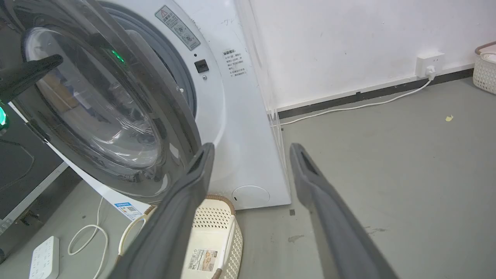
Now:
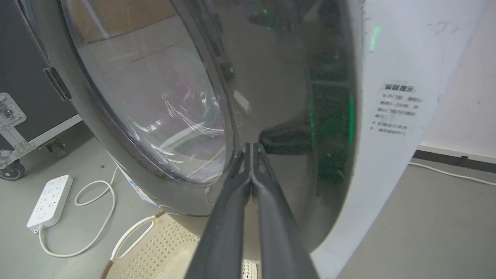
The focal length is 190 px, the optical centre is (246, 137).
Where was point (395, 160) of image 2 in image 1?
[252, 87]
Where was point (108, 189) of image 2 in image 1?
[97, 229]
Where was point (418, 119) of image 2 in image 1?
[245, 63]
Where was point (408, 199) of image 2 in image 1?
[331, 135]
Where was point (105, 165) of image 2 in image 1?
[86, 214]
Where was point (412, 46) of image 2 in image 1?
[221, 33]
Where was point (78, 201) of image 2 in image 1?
[71, 251]
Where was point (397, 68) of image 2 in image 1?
[222, 44]
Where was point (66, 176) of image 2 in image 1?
[52, 238]
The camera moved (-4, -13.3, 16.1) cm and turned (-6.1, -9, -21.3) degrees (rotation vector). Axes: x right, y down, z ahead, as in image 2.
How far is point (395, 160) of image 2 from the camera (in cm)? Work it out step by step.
Match in image 1: (252, 87)
Lens distortion: small
Corrected for the turn = (252, 87) rotated by (6.1, 9, 21.3) degrees = (305, 75)
Parallax in x = 305 − 395 = -90 px
Pixels from centre = 305 − 246 = 59 px
Depth = (focal length × move right − pixels from centre × move ahead) ÷ parallax = (190 × (-4) − 59 × 16.1) ÷ (-90) = (-760 − 949.9) ÷ (-90) = -1709.9 ÷ (-90) = 19.0 cm
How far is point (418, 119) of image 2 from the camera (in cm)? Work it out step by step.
Match in image 1: (245, 63)
Lens distortion: too large to triangulate
Estimated depth ≈ 15.3 cm
